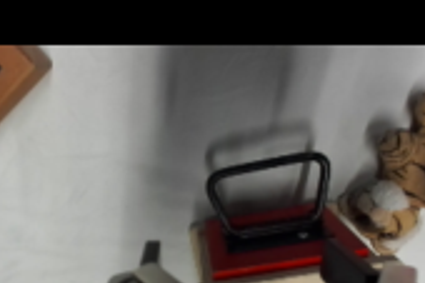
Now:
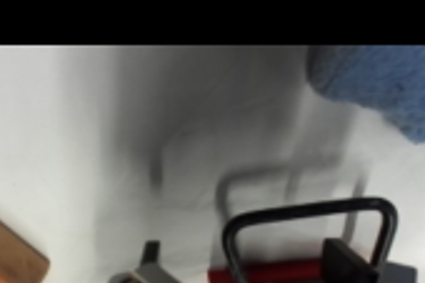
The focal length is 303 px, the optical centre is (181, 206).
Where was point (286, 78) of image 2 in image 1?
out of view
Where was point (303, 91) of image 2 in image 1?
out of view
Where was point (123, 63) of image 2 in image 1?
out of view
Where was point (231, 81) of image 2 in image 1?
out of view
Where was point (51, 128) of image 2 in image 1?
out of view
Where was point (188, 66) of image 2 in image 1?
out of view
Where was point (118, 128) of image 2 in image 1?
out of view
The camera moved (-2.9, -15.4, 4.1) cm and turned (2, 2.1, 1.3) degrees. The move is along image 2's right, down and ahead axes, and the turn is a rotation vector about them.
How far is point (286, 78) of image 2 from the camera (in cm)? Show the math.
Match in image 1: out of view, so can't triangulate
Estimated depth ≈ 18.1 cm
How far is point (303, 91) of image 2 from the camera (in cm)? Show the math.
Match in image 1: out of view, so can't triangulate
Estimated depth ≈ 18.4 cm
